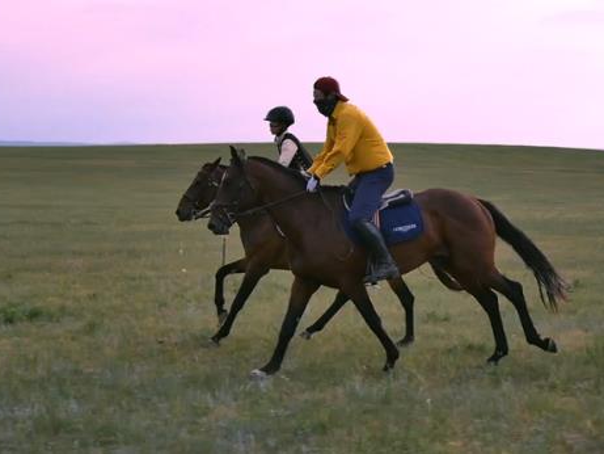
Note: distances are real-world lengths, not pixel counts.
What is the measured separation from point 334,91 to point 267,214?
1708 mm

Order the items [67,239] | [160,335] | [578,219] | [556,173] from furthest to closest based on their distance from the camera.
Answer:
[556,173] → [578,219] → [67,239] → [160,335]

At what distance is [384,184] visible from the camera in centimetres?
848

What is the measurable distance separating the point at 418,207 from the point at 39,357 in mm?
4025

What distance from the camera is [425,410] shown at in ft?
22.8

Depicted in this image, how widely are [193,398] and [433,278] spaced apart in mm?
9585

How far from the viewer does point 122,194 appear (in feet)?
155

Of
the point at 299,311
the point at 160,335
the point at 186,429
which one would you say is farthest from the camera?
the point at 160,335

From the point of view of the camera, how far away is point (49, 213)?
3306cm

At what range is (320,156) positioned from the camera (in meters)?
8.44

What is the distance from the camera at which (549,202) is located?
41504 mm

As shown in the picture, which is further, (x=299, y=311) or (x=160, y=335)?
(x=160, y=335)

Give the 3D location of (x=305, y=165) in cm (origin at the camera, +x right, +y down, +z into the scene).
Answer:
(4, -68, 1020)

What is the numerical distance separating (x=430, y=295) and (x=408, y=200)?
226 inches

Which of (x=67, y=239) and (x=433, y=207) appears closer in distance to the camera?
(x=433, y=207)

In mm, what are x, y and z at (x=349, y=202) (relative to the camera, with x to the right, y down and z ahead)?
(441, -226, 8490)

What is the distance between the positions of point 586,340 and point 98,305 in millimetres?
6484

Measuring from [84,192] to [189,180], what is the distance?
1175 centimetres

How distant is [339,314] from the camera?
11.9 meters

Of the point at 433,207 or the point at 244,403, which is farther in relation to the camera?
the point at 433,207

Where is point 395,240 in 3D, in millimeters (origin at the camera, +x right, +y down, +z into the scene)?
(868, 128, 8469)

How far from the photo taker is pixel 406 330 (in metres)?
10.0

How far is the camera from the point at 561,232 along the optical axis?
25.7m
